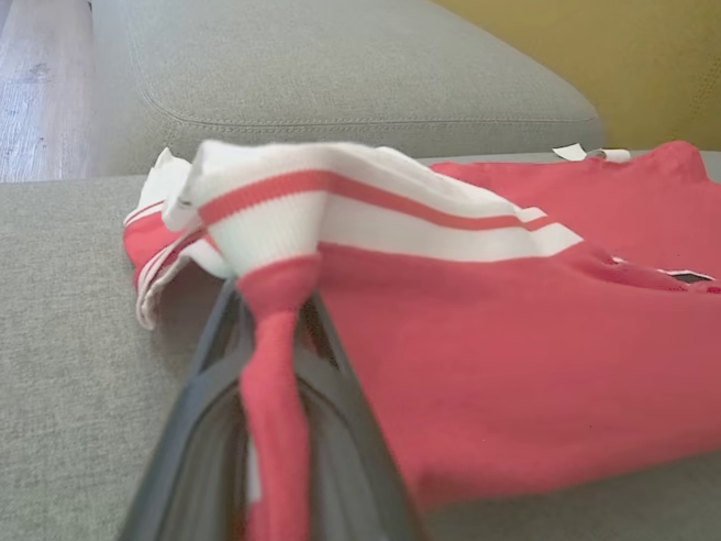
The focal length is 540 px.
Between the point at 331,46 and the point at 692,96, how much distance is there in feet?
1.36

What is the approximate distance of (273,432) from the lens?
0.07 m

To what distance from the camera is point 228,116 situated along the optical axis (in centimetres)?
46.7

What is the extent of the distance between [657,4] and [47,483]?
2.512ft

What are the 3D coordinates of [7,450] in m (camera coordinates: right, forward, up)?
(-0.107, 0.149, -0.055)

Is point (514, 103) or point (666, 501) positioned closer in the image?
point (666, 501)

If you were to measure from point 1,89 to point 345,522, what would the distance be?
139.9cm

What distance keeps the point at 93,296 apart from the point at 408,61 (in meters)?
0.49

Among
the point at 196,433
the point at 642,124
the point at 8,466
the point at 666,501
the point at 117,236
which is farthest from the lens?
the point at 642,124

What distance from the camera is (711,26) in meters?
0.62

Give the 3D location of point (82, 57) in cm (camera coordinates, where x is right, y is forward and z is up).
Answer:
(-74.9, 133.0, 58.0)

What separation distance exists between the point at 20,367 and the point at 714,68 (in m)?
0.73

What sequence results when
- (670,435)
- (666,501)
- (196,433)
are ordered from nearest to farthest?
(196,433) < (670,435) < (666,501)

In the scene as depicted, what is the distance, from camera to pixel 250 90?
19.25 inches

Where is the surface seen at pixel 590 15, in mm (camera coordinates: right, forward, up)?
(295, 731, 330)

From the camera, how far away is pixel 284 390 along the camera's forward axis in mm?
72

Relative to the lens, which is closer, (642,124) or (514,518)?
(514,518)

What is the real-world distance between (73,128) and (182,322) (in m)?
1.05

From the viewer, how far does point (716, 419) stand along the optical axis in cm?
18.1

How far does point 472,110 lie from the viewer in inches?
22.80

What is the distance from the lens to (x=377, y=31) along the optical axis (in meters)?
0.65

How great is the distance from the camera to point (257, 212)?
0.283 ft
